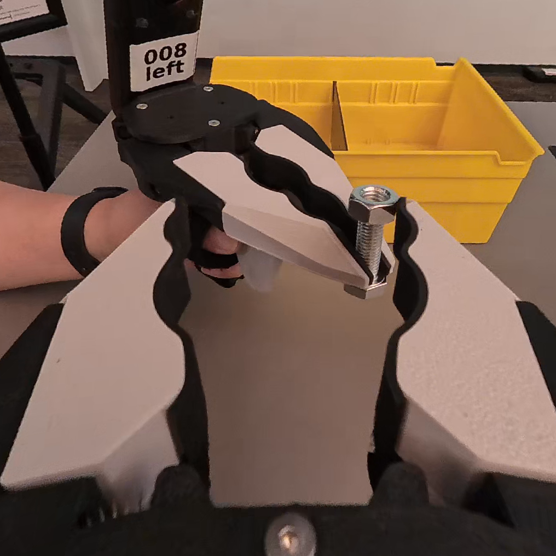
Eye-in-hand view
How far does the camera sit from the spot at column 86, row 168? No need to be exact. 50 centimeters.
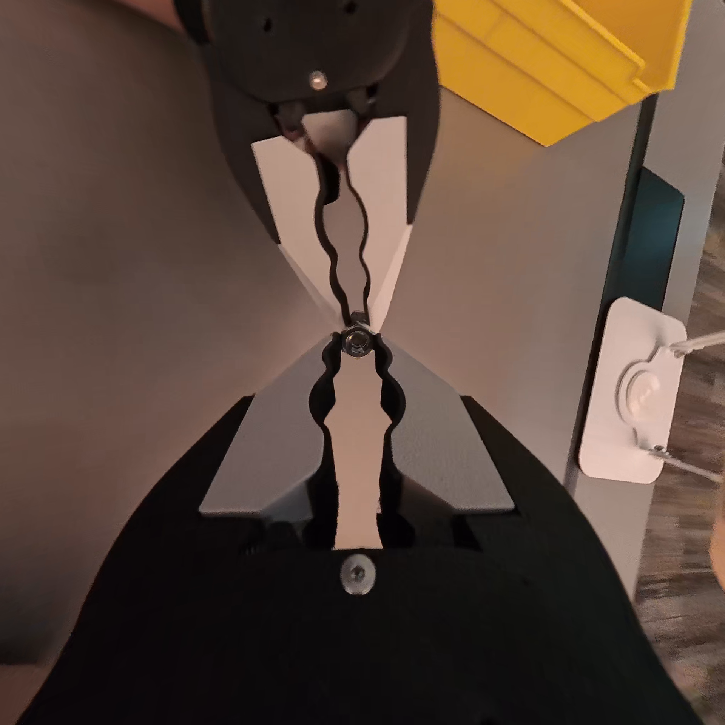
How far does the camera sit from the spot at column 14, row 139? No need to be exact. 19 centimeters.
